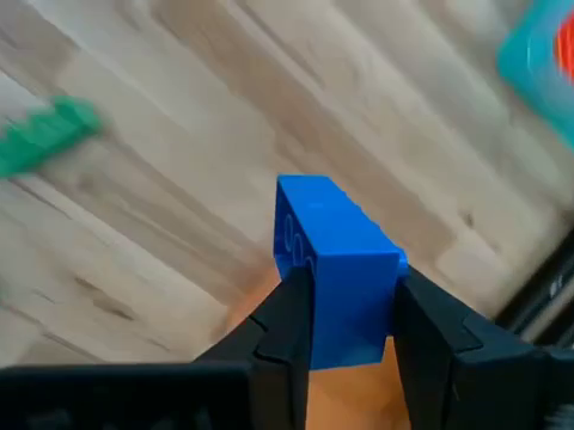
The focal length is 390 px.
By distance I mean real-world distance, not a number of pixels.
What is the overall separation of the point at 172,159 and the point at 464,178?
0.772ft

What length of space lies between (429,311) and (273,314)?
0.101 ft

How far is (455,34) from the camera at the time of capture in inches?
11.48

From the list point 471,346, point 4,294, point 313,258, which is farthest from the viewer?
point 4,294

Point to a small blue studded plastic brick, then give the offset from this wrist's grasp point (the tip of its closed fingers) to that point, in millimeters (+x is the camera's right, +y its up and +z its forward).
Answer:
(333, 269), offset (-7, 6, -19)

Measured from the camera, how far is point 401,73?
0.293 meters

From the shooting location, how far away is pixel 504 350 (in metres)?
0.059

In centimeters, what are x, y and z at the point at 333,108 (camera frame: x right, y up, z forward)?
(3.5, 8.1, 29.2)

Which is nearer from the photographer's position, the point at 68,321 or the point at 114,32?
the point at 114,32

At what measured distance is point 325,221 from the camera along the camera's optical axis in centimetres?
10.9

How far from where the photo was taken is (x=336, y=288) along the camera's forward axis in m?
0.090

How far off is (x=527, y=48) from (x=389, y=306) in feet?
0.937

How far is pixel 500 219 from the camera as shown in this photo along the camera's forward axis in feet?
1.095

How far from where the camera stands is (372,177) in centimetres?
30.8

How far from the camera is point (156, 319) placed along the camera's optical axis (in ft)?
1.011

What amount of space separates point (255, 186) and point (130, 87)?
0.355ft

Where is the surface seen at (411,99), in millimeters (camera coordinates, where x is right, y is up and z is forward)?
(98, 90, 298)

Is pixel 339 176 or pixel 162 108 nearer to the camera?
pixel 162 108
